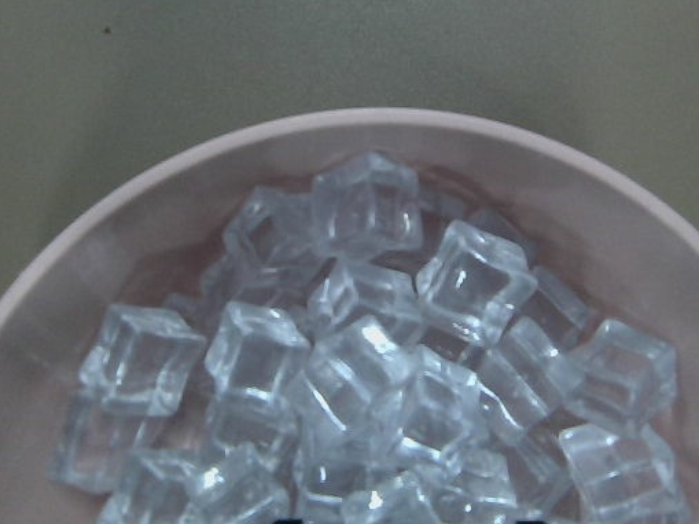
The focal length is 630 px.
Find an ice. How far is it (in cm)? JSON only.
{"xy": [629, 366], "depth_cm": 17.3}
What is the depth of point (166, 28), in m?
0.23
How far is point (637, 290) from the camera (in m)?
0.17
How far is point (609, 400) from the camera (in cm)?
17.2
